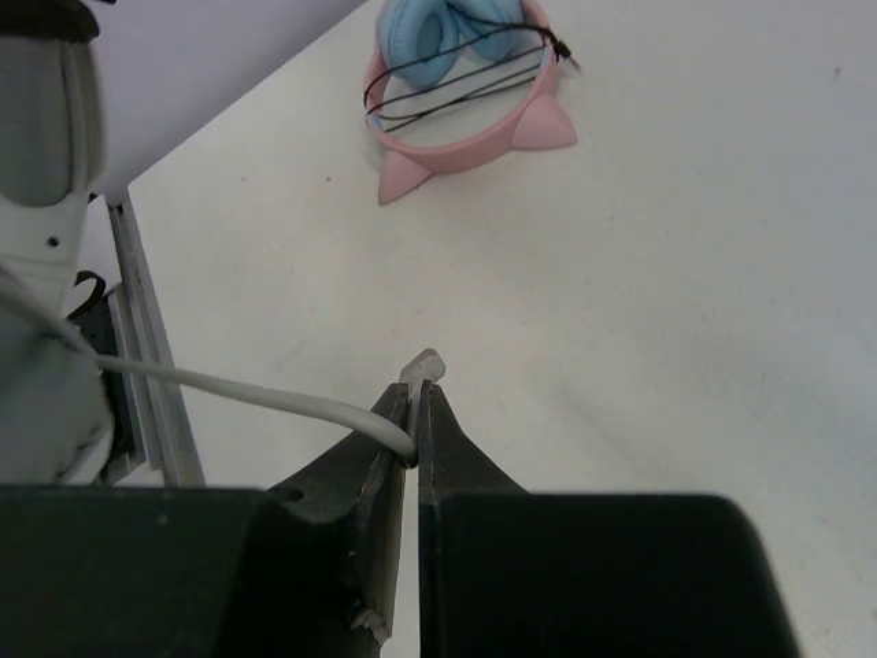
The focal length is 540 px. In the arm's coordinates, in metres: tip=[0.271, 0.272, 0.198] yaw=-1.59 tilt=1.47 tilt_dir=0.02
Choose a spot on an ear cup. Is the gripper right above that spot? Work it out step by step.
Ear cup: pixel (415, 28)
Going straight down, the gripper lands at: (545, 539)
Error right in the picture ≈ -0.055 m
Error up in the picture ≈ 0.420 m
Picture right, in the arm's axes = (cos(yaw), sin(yaw)) = (cos(-1.59), sin(-1.59)) = (-0.019, -1.000)
Picture up, in the arm's axes = (-sin(yaw), cos(yaw)) = (1.000, -0.019)
Move = error right · picture right + error up · picture up = -0.055 · (-0.019, -1.000) + 0.420 · (1.000, -0.019) = (0.421, 0.047) m
Goal = tip + move = (0.271, 0.272) + (0.421, 0.047) = (0.692, 0.319) m
Length of the move = √(0.421² + 0.047²) = 0.424 m
Lined up (within 0.02 m)? 0.424 ≥ 0.02, so no
